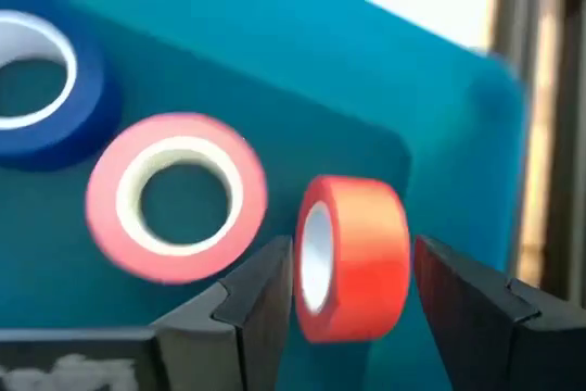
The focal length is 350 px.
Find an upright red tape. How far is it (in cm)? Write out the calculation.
Location: (352, 255)
Opposite edges: (352, 178), (352, 341)
Apparent span = 341 - 178 = 163 px
True span: about 5.3 cm
Depth = focal length * true span / apparent span = 350 * 5.3 / 163 = 11.4 cm
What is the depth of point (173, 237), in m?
0.15
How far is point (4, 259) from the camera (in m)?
0.13
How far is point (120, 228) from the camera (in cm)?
12.0
